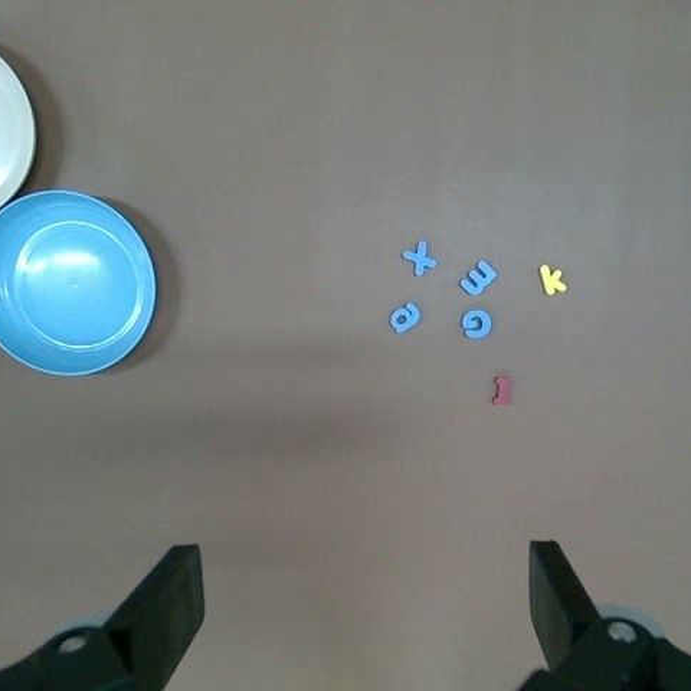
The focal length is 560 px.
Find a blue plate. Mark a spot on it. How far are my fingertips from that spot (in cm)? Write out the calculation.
Where the fingertips would meet: pixel (366, 550), depth ~ 16.4 cm
Blue plate: pixel (64, 282), depth ~ 61.4 cm
Forward = object depth - fingertip depth = 61.4 - 16.4 = 45.0 cm
Right of the fingertips ~ -36.6 cm
Down from the fingertips ~ -13.2 cm
Distance = sqrt(forward**2 + right**2 + down**2) = sqrt(45.0**2 + (-36.6)**2 + (-13.2)**2) = 59.5 cm
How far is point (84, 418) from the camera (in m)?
0.639
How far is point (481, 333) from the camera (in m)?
0.626
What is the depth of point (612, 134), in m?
0.604
